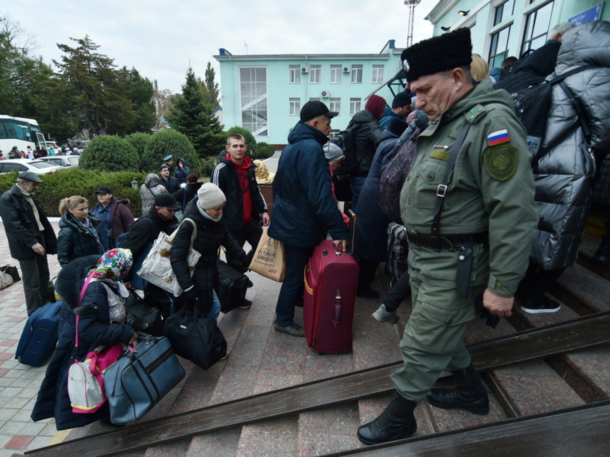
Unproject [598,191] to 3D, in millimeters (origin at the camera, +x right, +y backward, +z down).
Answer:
(2751, -3032, -351)

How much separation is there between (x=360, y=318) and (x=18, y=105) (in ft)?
147

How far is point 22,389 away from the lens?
11.3 ft

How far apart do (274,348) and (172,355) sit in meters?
0.89

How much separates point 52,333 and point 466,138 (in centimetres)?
435

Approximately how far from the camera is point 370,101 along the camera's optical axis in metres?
3.79

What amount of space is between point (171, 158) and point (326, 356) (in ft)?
25.4

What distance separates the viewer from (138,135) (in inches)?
535

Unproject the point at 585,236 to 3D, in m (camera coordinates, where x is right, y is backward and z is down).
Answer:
(3.04, -3.51, 0.09)

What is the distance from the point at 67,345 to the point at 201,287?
113 centimetres

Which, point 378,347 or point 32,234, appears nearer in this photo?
point 378,347

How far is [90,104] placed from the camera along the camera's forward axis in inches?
1302

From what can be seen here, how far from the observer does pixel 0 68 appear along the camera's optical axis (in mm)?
29774

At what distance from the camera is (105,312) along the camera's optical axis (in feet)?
8.21

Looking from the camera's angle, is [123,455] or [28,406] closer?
[123,455]

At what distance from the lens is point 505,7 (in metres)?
7.01

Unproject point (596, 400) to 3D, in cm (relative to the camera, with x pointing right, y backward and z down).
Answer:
(152, -169, 90)

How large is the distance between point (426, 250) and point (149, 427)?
257cm

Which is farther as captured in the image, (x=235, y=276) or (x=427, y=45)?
(x=235, y=276)

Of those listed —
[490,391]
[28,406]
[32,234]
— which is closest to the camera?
[490,391]

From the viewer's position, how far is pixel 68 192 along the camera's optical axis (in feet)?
32.8

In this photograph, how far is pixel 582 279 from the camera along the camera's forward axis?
270cm

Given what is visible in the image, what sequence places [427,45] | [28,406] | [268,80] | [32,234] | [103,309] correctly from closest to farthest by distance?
[427,45], [103,309], [28,406], [32,234], [268,80]
